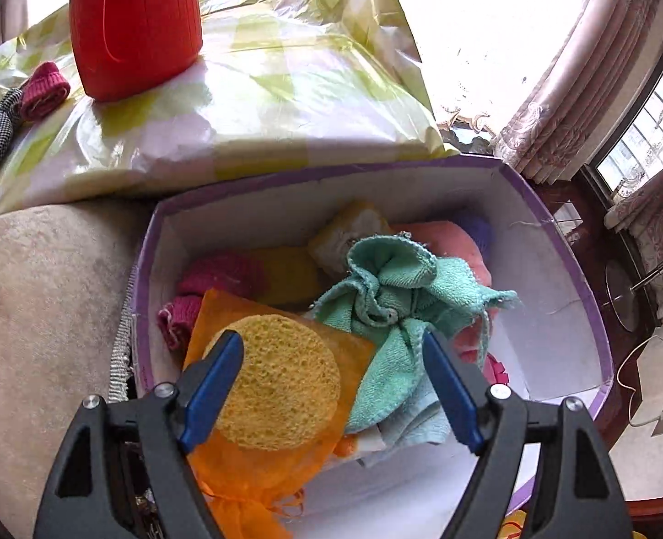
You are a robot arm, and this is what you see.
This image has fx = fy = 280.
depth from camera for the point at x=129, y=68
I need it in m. 0.144 metres
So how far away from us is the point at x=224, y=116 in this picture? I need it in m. 0.159 metres
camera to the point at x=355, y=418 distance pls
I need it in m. 0.147 metres
